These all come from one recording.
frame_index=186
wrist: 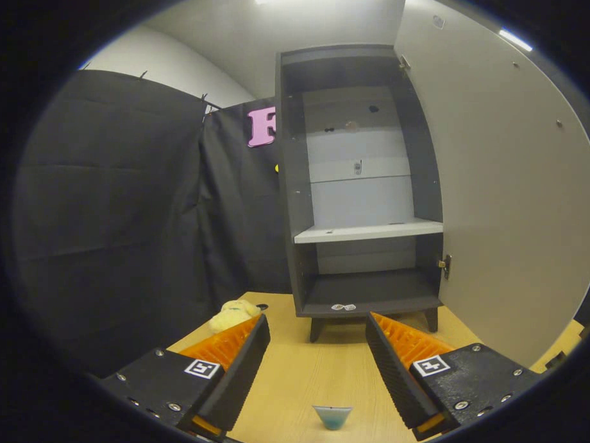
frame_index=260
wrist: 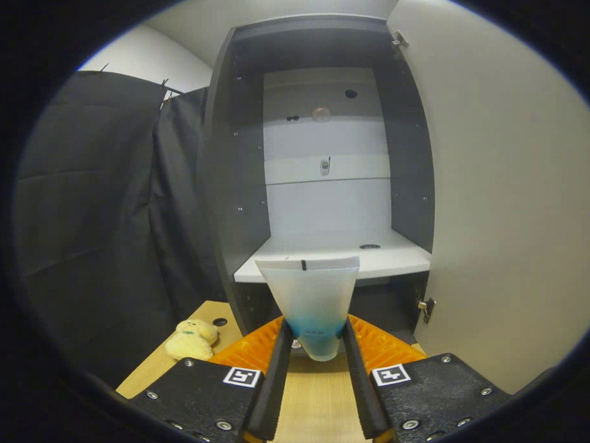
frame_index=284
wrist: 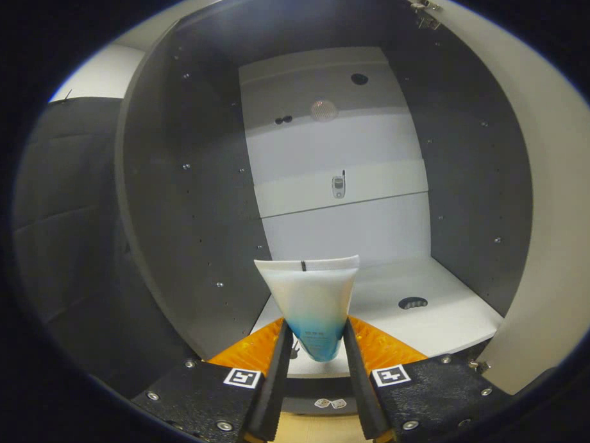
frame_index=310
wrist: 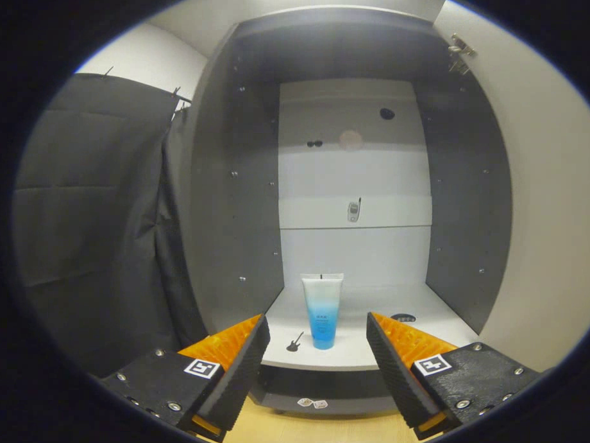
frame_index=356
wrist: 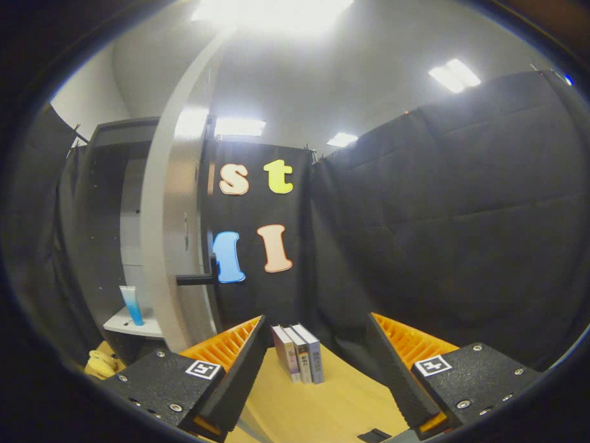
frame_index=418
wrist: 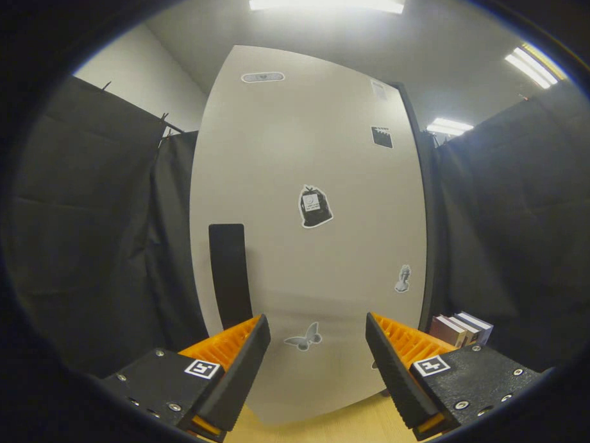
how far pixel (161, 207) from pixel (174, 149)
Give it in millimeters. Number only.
420
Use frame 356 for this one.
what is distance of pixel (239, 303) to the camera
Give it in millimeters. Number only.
1127
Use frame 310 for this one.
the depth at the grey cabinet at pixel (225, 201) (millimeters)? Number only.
251
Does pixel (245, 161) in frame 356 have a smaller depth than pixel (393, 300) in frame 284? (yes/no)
no
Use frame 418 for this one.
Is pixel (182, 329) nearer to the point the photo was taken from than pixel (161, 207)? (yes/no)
yes
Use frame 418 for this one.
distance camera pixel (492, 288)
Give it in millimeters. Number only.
633
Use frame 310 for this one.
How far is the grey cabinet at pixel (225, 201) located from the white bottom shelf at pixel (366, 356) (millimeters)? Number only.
294
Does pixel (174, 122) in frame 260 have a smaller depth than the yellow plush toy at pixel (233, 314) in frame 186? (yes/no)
no
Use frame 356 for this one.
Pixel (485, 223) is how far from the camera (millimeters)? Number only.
451
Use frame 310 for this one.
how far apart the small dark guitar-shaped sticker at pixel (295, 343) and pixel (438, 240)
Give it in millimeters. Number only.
352
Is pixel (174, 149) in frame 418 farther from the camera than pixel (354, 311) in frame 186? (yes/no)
yes
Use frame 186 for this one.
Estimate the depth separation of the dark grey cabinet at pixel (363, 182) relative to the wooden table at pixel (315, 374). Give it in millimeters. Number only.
341
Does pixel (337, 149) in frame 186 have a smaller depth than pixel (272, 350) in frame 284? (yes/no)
no
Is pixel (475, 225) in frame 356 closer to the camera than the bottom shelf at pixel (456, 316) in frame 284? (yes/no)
no
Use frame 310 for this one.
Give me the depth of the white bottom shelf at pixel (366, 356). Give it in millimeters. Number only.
211
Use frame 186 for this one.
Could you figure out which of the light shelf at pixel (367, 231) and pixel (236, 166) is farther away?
pixel (236, 166)
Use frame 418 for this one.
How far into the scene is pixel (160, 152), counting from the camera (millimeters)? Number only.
1013
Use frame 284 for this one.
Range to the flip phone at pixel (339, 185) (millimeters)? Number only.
386
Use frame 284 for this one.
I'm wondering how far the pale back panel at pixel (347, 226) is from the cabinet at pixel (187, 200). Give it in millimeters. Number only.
293
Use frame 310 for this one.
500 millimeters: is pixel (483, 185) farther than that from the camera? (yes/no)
no
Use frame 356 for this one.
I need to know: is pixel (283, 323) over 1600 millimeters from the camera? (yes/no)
no
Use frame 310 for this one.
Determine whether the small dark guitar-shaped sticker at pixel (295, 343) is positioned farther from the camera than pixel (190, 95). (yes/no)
no
